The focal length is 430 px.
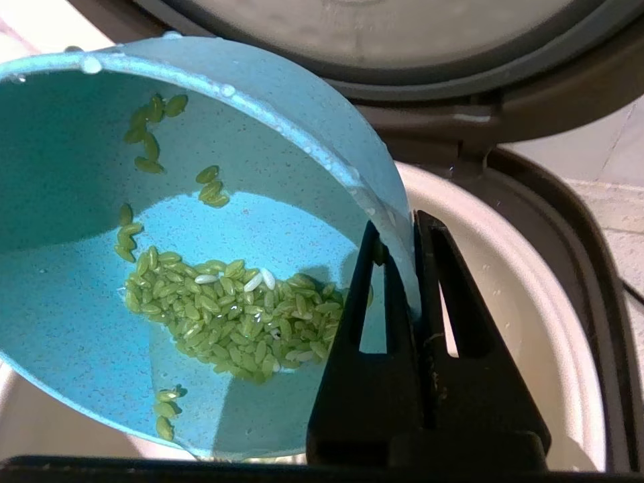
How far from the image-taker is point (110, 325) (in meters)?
0.170

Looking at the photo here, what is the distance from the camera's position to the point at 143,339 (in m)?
0.175

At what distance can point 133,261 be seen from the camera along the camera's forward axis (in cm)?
17.7

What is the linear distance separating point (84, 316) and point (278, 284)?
7.1 centimetres

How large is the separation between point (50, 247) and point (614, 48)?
0.213m

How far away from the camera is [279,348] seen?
0.576 feet

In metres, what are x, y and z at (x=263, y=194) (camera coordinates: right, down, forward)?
(-0.021, -0.017, 0.163)

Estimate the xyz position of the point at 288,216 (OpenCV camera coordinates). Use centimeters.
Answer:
(-1.2, -0.9, 16.5)

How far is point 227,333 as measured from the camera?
177 mm

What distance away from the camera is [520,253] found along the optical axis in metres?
0.186

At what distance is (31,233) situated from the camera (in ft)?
0.498

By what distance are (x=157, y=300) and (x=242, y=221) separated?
0.047m

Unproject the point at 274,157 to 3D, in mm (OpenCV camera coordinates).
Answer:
(-16, -28, 148)

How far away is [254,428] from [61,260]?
0.092 meters

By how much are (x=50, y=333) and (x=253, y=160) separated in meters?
0.092

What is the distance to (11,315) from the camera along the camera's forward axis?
0.494ft

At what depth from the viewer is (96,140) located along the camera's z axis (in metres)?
0.144
